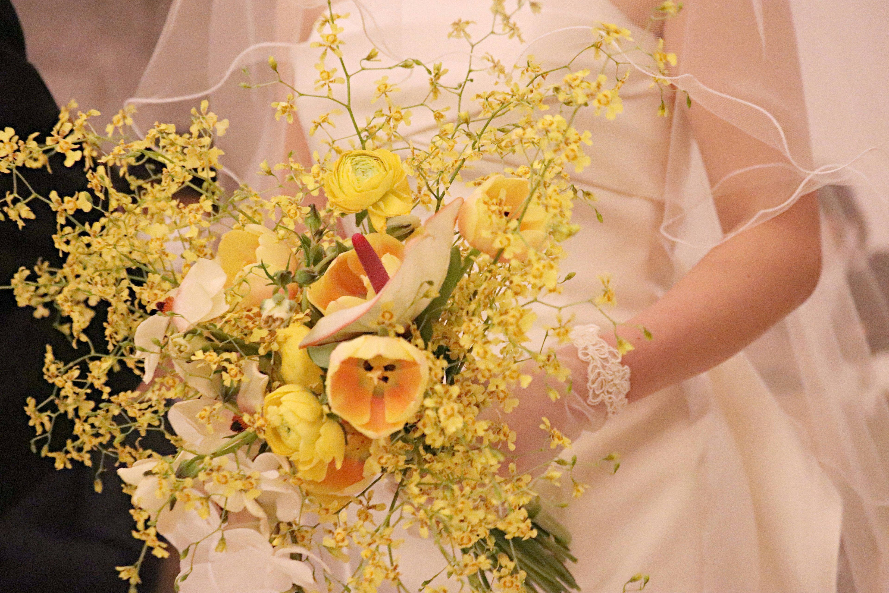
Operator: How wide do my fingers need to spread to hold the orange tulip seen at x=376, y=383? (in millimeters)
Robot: ~57 mm
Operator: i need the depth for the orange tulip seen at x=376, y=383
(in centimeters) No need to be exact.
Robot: ~49 cm
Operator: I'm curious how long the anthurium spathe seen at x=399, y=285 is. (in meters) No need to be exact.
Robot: ~0.12 m
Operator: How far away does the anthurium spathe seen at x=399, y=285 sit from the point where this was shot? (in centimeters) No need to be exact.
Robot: ~48 cm
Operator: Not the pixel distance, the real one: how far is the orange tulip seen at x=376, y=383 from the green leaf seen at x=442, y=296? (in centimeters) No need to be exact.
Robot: ~7 cm
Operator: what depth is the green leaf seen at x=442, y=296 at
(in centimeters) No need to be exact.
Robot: ~53 cm
